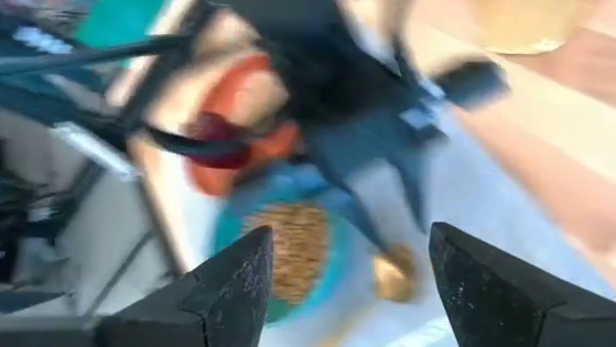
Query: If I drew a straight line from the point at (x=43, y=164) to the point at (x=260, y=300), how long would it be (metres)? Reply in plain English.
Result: Looks like 4.452 meters.
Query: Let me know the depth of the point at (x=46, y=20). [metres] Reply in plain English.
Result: I'd estimate 1.814 meters.
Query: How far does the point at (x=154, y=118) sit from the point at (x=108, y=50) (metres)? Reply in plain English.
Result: Somewhere around 0.136 meters.
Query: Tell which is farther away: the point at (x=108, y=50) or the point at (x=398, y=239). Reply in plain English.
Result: The point at (x=108, y=50) is further.
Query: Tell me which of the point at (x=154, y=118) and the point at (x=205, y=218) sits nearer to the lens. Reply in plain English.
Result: The point at (x=205, y=218) is closest.
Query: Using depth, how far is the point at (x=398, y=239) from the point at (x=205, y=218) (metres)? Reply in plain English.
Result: Around 0.289 meters, point to point.
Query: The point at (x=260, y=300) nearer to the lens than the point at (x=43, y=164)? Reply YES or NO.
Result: YES
